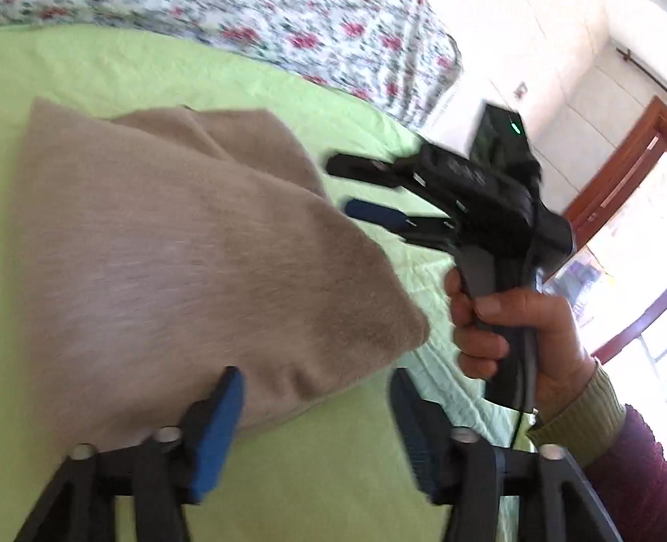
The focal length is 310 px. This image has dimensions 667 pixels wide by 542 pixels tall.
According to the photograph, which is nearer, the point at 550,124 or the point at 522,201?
the point at 522,201

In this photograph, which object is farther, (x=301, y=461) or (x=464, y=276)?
(x=464, y=276)

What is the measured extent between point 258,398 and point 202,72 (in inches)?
16.12

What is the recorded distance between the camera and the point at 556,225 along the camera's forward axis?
0.547ft

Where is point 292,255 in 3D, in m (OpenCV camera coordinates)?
(-0.021, -0.008, 0.166)

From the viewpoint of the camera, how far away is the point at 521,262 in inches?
7.45

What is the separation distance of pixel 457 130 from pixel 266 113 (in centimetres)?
115.8

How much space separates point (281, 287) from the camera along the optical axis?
0.513ft

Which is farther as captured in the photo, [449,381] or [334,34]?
[334,34]

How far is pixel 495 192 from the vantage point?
16.3 cm

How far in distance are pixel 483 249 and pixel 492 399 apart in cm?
10.5

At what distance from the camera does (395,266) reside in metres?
0.330

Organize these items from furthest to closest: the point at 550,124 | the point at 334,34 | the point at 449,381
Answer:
the point at 550,124, the point at 334,34, the point at 449,381

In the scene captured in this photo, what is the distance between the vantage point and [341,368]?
16.4 centimetres

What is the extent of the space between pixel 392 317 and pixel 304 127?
365 mm

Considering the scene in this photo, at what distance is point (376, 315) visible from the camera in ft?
0.594

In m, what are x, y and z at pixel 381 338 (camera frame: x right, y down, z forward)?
(0.029, 0.039, 0.181)

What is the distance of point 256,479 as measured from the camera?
5.27 inches

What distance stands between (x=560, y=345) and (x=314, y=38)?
52.5 centimetres

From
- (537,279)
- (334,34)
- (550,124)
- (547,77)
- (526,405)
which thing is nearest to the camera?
(526,405)

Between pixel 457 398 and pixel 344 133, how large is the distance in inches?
18.11

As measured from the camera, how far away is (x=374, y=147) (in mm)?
585

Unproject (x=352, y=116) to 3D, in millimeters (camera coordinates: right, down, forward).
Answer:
(39, -295, 554)
